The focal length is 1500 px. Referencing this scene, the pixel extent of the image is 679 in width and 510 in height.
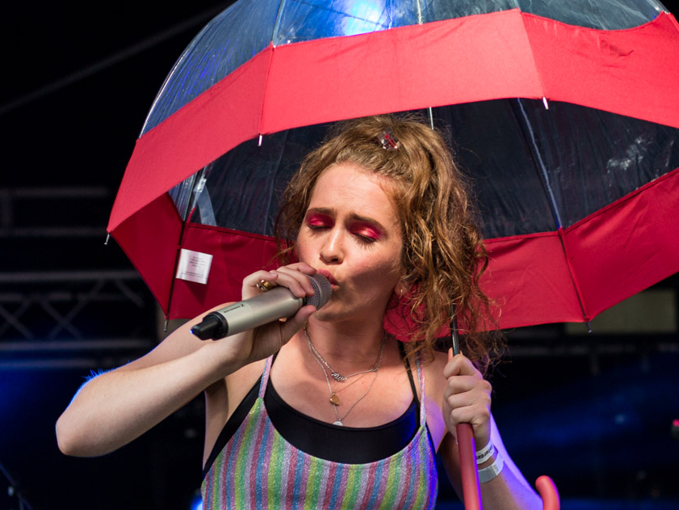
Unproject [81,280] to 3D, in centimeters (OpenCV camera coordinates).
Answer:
(-146, 15, 863)

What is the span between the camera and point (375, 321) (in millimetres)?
2127

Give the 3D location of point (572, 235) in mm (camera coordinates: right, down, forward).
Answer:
(440, -37, 2838)

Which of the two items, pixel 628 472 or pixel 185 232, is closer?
pixel 185 232

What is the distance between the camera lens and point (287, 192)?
2.27 metres

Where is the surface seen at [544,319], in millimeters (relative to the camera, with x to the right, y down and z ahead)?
(369, 116, 2693)

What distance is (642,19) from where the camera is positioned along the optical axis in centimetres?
251

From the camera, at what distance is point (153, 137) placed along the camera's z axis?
2565 millimetres

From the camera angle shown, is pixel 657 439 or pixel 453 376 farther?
pixel 657 439

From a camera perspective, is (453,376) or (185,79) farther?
(185,79)

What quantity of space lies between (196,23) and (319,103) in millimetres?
5044

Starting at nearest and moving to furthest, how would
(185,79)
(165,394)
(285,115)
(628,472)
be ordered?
(165,394)
(285,115)
(185,79)
(628,472)

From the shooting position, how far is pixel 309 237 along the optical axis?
204 centimetres

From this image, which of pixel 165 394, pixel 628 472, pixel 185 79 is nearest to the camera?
pixel 165 394

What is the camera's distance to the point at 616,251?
282 cm

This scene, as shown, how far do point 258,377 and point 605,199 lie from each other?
1.05 m

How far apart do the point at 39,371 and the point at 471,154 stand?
251 inches

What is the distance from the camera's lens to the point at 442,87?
2.27 metres

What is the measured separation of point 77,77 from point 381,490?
5644 mm

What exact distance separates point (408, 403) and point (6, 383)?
7.05 meters

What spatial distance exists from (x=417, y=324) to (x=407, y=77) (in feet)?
1.27

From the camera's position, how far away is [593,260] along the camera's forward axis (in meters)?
2.83

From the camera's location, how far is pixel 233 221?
2838mm
